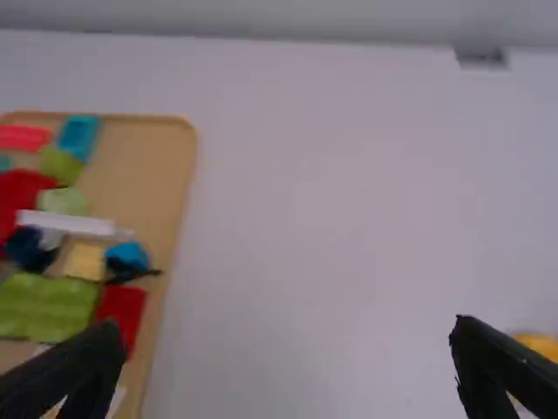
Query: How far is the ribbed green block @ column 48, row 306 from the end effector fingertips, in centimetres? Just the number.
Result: 31.4
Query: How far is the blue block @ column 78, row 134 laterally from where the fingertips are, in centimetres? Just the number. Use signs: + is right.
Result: -24.2
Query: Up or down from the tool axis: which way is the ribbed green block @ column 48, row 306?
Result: down
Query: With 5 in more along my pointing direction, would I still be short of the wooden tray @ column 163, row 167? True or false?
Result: True
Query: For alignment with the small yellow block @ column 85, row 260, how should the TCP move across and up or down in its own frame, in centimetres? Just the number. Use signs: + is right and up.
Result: (-19.8, -11.6)
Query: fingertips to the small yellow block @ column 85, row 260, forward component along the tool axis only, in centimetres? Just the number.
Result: 20.8
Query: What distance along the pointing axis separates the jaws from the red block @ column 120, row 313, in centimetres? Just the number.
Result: 16.7
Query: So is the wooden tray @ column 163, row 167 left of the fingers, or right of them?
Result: left
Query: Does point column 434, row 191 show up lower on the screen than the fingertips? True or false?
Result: False
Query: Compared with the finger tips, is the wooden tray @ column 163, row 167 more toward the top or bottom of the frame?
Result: Top
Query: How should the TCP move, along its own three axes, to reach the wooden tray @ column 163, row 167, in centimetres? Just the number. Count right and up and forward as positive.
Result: (-14.3, -5.3, 30.6)
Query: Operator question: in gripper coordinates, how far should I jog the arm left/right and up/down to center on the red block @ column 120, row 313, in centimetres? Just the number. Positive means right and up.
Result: (-15.2, -14.6)
